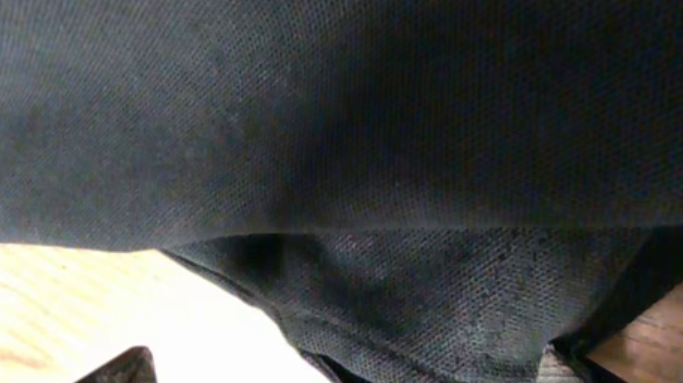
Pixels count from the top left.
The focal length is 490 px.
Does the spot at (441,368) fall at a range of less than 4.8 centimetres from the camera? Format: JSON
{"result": false}
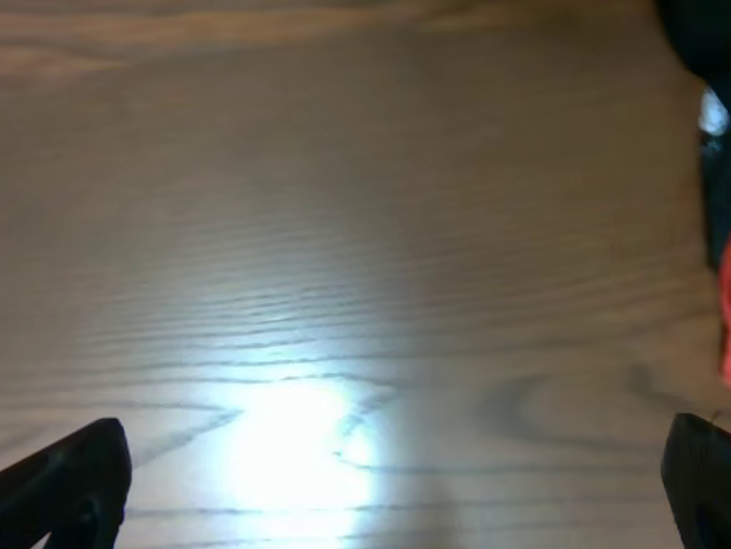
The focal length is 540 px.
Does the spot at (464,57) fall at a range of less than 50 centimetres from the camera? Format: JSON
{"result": true}
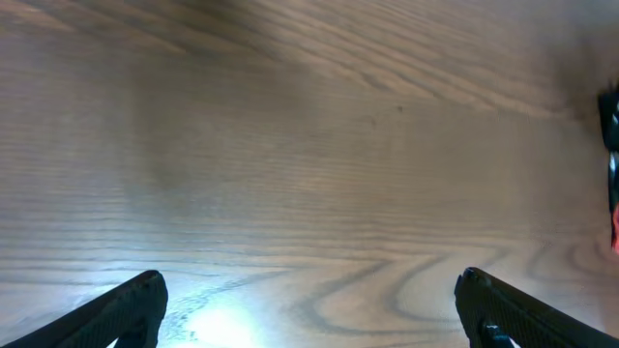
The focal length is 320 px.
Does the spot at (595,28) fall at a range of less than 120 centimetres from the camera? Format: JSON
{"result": true}
